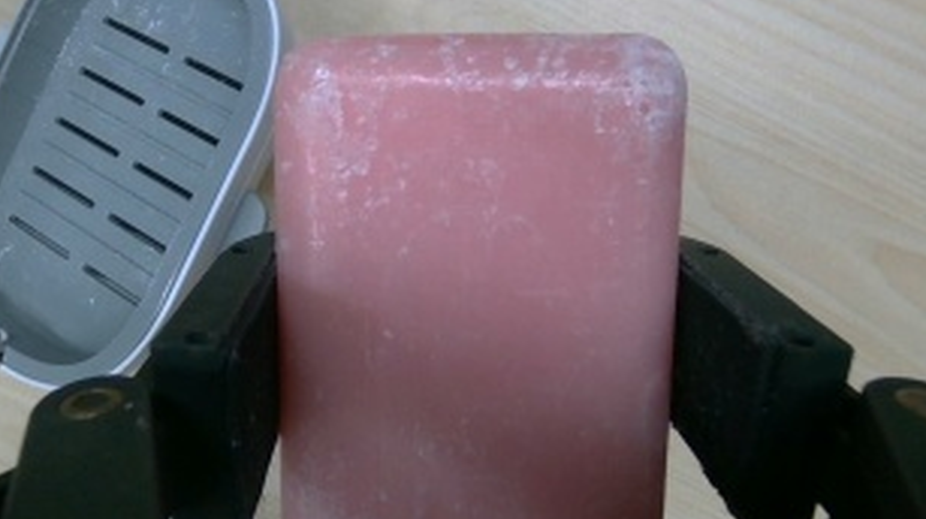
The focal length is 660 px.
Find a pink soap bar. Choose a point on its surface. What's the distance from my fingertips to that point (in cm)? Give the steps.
Where the fingertips would meet: at (464, 276), depth ≈ 11.2 cm
Pink soap bar: at (478, 152), depth ≈ 7.8 cm
Ahead = object depth - fingertip depth = 7.8 - 11.2 = -3.4 cm
Right of the fingertips ≈ -0.1 cm
Down from the fingertips ≈ -1.7 cm
Straight-line distance = √(ahead² + right² + down²) = √((-3.4)² + (-0.1)² + (-1.7)²) = 3.8 cm
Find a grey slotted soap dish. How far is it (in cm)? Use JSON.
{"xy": [104, 152], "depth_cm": 19.0}
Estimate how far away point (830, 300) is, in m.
0.22
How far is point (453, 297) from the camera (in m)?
0.08
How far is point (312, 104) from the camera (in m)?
0.08
